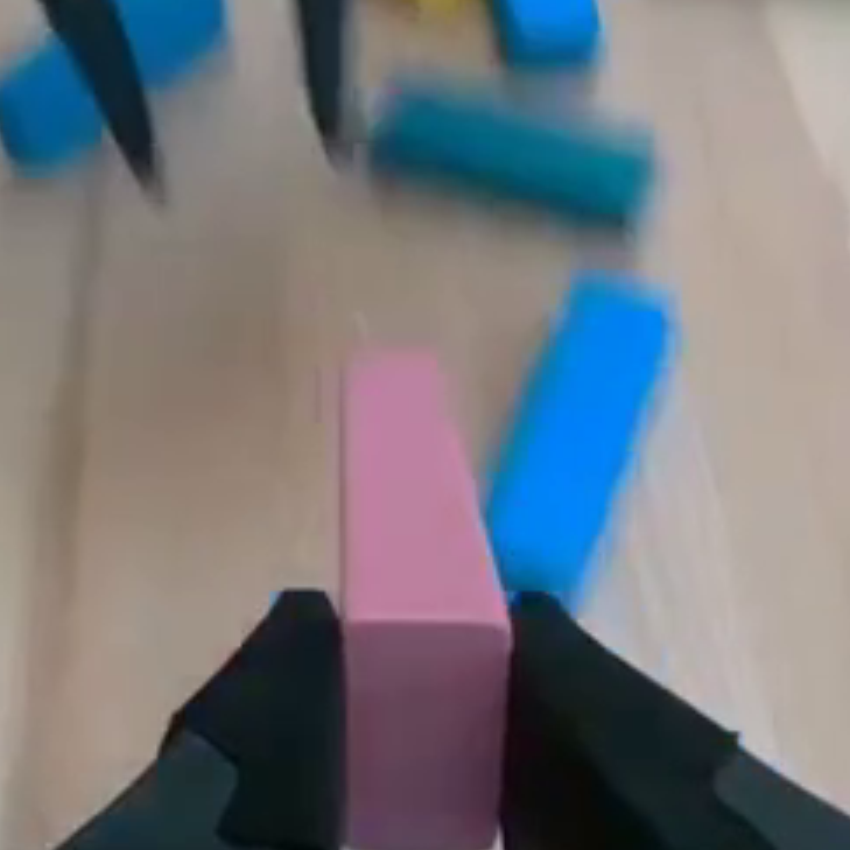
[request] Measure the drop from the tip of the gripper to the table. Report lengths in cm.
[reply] 11.8 cm
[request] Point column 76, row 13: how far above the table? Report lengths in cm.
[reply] 10.1 cm
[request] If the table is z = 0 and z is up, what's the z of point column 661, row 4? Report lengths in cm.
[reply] 0.0 cm
